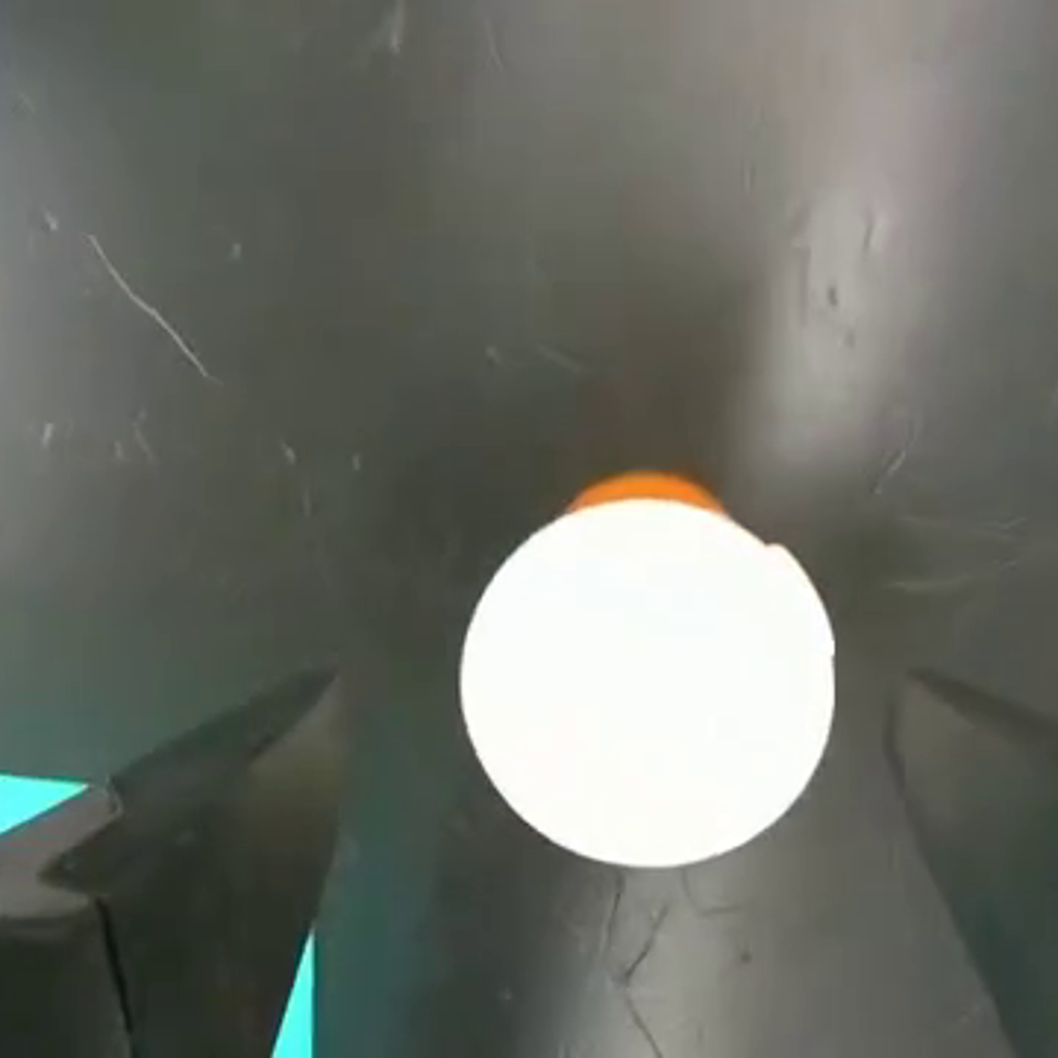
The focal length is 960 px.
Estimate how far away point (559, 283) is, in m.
0.162
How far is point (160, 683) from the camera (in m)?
0.183
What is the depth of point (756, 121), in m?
0.153
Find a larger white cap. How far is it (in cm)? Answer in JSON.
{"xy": [650, 674], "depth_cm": 10.4}
